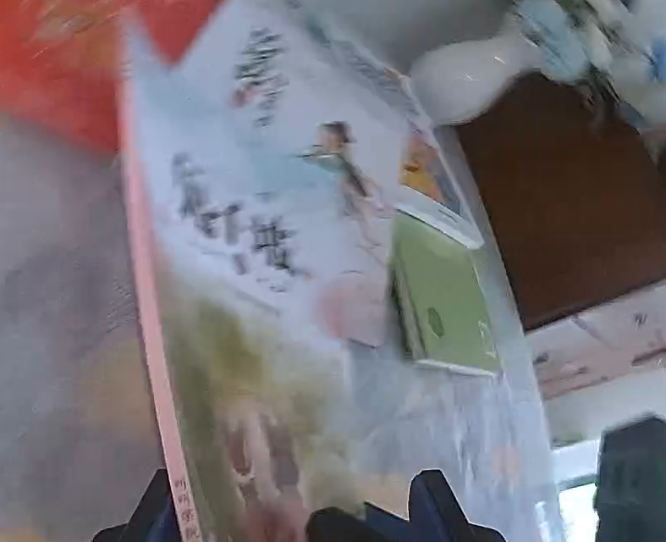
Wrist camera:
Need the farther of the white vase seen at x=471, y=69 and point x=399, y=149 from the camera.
white vase seen at x=471, y=69

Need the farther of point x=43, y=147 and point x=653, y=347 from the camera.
point x=653, y=347

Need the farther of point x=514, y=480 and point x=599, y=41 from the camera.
point x=599, y=41

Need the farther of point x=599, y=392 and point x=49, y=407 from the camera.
point x=599, y=392

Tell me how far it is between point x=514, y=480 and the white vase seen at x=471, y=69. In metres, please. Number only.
0.411

